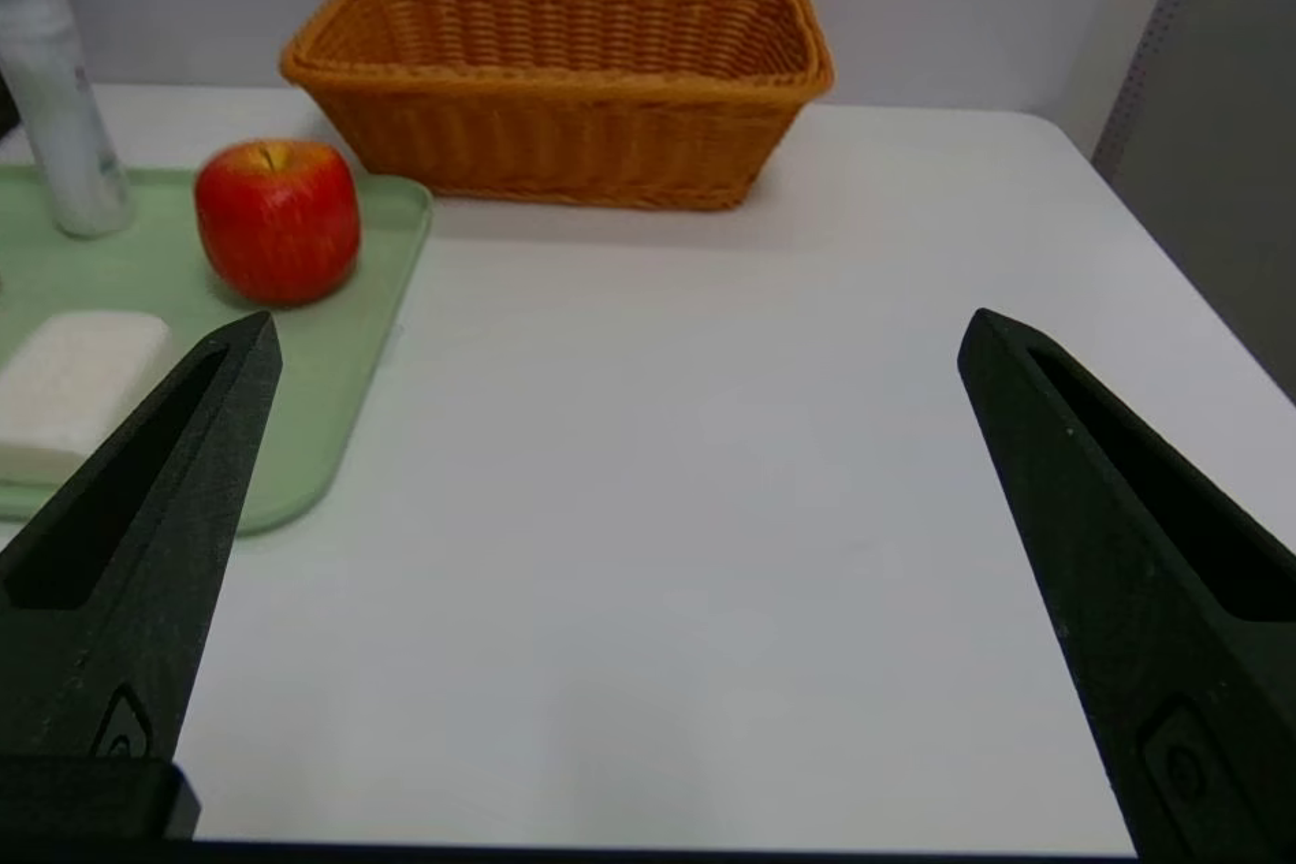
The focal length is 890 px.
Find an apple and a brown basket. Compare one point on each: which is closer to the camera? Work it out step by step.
Apple: pixel (275, 192), depth ≈ 39.5 cm
Brown basket: pixel (524, 86), depth ≈ 44.4 cm
Depths: 39.5 < 44.4
Closer to the camera: apple
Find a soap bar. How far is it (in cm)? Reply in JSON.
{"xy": [92, 360], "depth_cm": 36.3}
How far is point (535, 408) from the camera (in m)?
0.381
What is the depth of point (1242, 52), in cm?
60.8
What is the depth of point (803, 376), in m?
0.397
